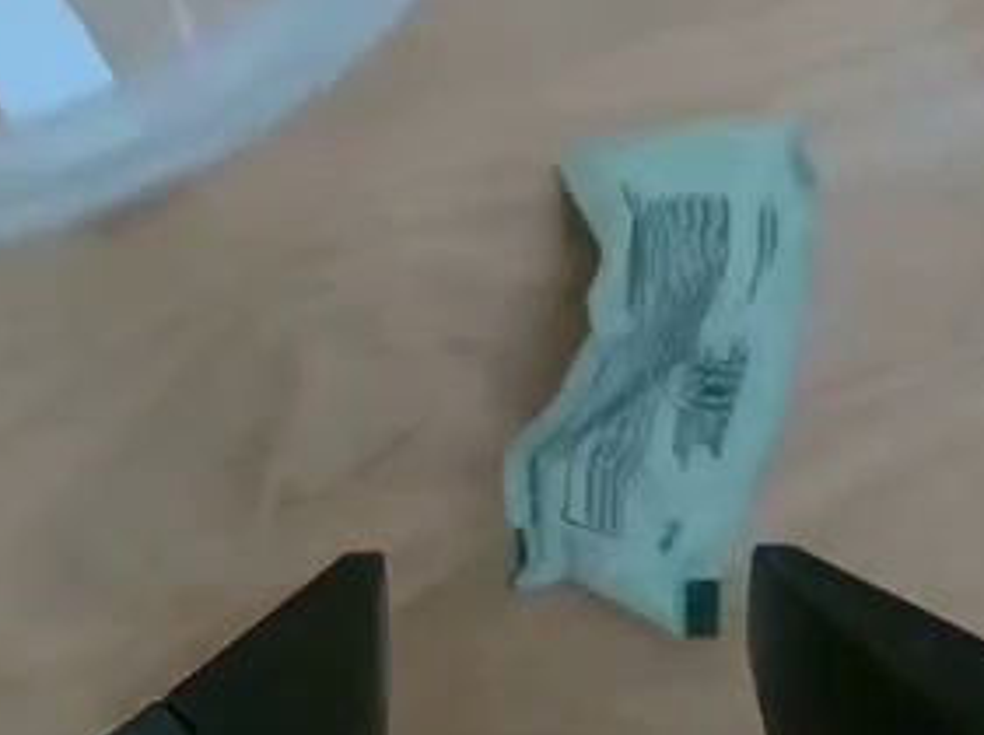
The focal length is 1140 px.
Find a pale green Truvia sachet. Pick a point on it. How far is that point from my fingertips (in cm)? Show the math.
Where the fingertips would meet: pixel (563, 585), depth ≈ 11.0 cm
Pale green Truvia sachet: pixel (632, 474), depth ≈ 12.4 cm
Forward = object depth - fingertip depth = 12.4 - 11.0 = 1.4 cm
Right of the fingertips ≈ 0.9 cm
Down from the fingertips ≈ -1.0 cm
Straight-line distance = sqrt(forward^2 + right^2 + down^2) = sqrt(1.4^2 + 0.9^2 + (-1.0)^2) = 1.9 cm
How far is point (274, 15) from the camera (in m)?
0.13
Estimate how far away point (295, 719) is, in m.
0.07
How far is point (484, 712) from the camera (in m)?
0.12
